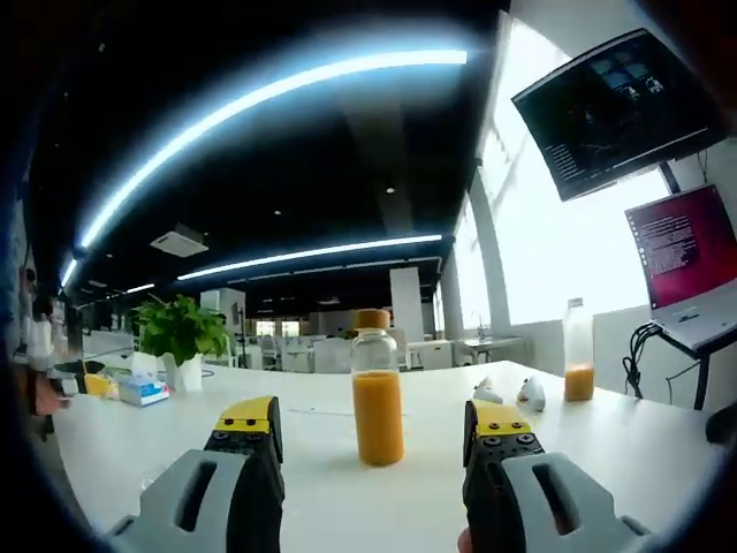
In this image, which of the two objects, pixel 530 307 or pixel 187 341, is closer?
pixel 187 341

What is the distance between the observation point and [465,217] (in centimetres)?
334.3

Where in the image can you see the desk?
[347,497]

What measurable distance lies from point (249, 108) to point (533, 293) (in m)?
2.754

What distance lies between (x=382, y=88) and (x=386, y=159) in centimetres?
93.3

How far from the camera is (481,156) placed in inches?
84.77

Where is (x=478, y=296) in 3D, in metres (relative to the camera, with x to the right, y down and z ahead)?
(1.325, 0.157, 3.086)

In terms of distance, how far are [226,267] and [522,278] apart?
197.97 inches

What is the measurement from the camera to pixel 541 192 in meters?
1.196

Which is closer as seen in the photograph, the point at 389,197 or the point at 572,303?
the point at 572,303

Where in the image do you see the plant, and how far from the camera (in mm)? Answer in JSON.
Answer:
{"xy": [179, 333], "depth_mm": 541}

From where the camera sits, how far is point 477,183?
2432mm

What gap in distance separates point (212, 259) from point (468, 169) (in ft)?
15.833

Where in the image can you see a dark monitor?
[622,110]

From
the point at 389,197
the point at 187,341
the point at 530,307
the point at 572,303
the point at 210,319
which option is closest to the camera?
the point at 572,303

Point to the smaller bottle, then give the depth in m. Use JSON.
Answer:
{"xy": [580, 366], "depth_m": 0.339}

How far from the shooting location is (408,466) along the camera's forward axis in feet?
0.865

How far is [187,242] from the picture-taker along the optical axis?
3.038 metres

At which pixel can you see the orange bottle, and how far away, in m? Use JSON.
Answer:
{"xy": [375, 388], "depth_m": 0.293}

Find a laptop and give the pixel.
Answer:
[688, 277]

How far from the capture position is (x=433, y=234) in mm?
4262

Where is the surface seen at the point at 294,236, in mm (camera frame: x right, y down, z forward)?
(-1439, -814, 3890)

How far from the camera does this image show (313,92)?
4.978ft
